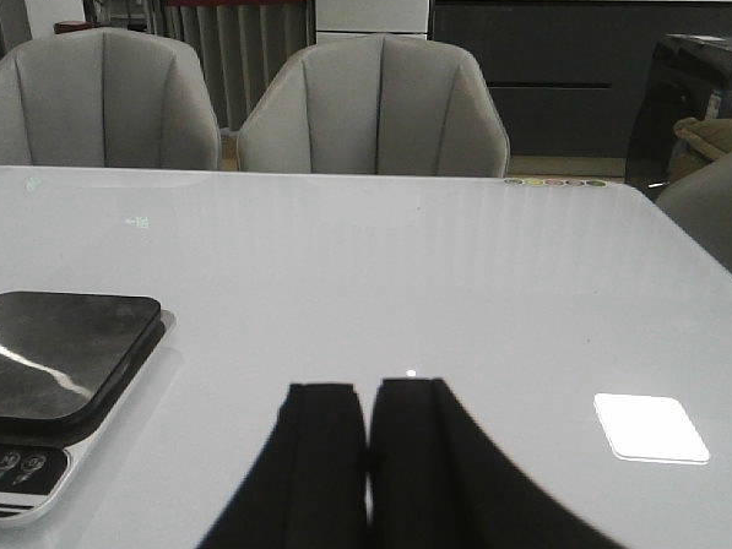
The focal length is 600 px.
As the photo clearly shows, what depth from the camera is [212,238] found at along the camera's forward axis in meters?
0.666

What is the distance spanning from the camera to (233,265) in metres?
0.605

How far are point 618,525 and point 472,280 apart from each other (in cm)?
28.5

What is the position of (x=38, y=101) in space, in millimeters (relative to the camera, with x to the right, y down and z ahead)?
(-618, -328, 1131)

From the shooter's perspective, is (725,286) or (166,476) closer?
(166,476)

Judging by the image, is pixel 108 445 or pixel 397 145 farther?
pixel 397 145

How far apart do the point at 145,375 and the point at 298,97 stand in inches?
31.41

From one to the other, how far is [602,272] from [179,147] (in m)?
0.800

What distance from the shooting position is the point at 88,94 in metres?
1.160

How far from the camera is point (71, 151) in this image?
3.825 ft

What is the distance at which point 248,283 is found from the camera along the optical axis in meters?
0.569

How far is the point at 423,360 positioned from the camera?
460 millimetres

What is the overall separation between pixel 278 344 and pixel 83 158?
89.9cm

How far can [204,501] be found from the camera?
0.333 meters

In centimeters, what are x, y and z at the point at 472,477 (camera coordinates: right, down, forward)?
(1.4, 2.7, 8.2)

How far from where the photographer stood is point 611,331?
50.5 centimetres

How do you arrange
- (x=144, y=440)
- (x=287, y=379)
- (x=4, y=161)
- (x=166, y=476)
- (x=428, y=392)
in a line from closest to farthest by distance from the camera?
(x=428, y=392)
(x=166, y=476)
(x=144, y=440)
(x=287, y=379)
(x=4, y=161)

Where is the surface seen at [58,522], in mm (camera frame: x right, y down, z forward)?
(-161, 130, 318)

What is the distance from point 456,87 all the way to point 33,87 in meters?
0.789

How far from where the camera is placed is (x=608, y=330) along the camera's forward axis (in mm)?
507

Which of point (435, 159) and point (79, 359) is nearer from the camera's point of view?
point (79, 359)

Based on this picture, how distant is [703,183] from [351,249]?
0.440 metres

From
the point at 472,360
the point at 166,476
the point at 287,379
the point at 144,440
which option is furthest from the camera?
the point at 472,360
